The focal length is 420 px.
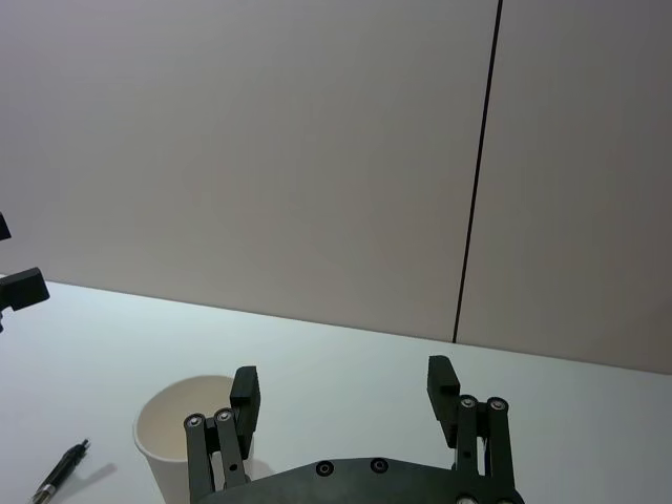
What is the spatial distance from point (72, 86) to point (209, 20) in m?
0.23

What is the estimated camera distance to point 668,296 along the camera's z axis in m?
0.48

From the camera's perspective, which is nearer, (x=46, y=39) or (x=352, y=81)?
(x=352, y=81)

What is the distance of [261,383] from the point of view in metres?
0.50

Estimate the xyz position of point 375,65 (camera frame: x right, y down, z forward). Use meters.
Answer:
(0.047, -0.209, 0.460)

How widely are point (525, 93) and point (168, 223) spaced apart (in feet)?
1.65

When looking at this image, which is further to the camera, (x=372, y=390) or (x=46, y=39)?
(x=46, y=39)

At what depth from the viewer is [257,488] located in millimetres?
100

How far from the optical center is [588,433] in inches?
17.09

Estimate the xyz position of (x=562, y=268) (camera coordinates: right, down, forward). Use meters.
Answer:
(0.277, 0.019, 0.497)

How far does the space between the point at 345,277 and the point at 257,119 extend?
241 millimetres

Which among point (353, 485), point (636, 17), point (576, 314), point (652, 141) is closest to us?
point (353, 485)

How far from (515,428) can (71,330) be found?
0.60 m

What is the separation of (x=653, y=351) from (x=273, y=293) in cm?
50.6

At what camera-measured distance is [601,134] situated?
0.43 m

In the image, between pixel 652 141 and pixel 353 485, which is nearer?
pixel 353 485

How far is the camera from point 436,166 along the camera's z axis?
0.49m

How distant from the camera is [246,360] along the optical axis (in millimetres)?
540

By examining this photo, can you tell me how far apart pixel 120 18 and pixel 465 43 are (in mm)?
414

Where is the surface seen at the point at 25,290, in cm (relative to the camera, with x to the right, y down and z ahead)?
(-17.0, 2.1, 22.7)

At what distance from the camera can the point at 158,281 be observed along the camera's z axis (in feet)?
2.21

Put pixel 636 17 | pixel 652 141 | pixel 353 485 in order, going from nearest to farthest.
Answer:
1. pixel 353 485
2. pixel 636 17
3. pixel 652 141

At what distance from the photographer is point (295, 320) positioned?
2.036 ft
